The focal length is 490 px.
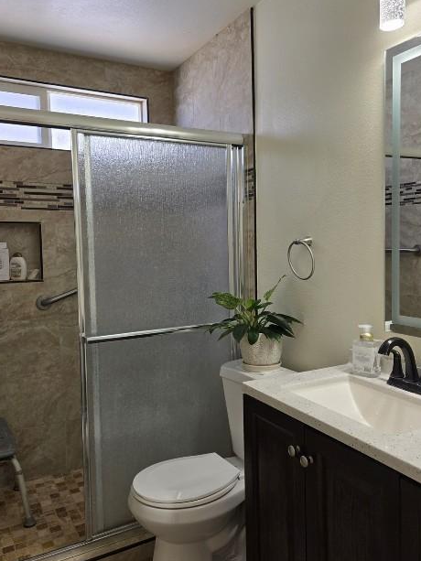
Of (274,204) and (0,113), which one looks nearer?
(0,113)

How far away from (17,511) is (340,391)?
6.31 feet

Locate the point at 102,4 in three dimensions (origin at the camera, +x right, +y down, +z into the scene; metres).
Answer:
(-0.50, -1.28, 2.27)

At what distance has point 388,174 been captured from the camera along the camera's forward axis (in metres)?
1.69

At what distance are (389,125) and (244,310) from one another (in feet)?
3.12

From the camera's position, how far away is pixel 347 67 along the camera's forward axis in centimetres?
186

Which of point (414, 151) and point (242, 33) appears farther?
point (242, 33)

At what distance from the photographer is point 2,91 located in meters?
2.77

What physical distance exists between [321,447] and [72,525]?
5.49 feet

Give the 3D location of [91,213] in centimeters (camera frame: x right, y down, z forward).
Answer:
(-50, -28, 206)

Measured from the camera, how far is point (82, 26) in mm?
2497

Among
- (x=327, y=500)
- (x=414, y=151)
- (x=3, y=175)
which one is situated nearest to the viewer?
(x=327, y=500)

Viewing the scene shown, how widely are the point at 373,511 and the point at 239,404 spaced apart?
1.01 metres

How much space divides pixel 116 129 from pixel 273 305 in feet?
3.51

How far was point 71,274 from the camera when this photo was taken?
2.96 metres

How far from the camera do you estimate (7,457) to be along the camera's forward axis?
238 centimetres

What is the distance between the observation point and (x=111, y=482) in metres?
2.18

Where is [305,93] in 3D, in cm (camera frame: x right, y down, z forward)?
(40, -79, 208)

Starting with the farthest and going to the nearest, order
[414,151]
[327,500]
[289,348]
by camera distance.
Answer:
[289,348], [414,151], [327,500]

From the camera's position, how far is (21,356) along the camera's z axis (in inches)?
113

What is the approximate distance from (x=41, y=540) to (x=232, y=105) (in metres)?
2.32

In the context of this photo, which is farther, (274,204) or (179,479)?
(274,204)

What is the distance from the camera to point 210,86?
274 centimetres
